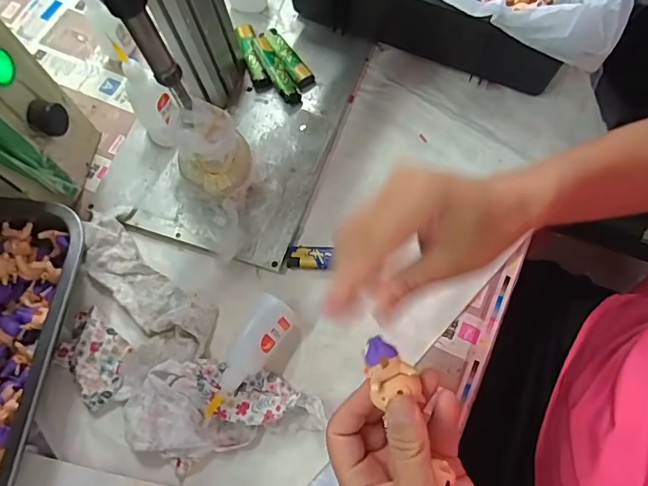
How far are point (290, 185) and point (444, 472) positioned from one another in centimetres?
27.3

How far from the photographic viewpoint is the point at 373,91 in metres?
0.487

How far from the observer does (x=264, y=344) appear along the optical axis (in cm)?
37.2

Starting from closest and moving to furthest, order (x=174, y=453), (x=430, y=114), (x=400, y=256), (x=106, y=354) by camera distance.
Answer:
(x=400, y=256)
(x=174, y=453)
(x=106, y=354)
(x=430, y=114)

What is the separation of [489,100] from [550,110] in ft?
0.194

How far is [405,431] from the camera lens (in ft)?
0.864

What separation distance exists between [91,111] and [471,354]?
457 millimetres

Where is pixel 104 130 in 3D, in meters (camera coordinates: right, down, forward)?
(-0.233, -0.120, 0.504)

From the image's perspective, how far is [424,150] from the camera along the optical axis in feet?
1.513

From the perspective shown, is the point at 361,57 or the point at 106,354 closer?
the point at 106,354

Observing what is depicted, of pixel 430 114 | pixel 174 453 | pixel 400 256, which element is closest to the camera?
pixel 400 256

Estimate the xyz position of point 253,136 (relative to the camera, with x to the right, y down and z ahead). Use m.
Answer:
(-0.070, -0.105, 0.470)

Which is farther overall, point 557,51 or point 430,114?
point 430,114

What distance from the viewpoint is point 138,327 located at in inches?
16.55

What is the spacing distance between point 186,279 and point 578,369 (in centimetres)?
35.9

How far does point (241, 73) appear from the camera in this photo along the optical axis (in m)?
0.500

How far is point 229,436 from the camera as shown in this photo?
37.2 centimetres

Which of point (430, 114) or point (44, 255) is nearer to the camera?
point (44, 255)

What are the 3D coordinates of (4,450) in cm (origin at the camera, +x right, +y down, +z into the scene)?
(-23.7, 15.4, 35.2)

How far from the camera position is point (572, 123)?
46.3cm

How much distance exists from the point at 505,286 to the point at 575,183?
0.130 meters

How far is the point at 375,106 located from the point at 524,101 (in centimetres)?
14.6

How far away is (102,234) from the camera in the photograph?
17.22 inches
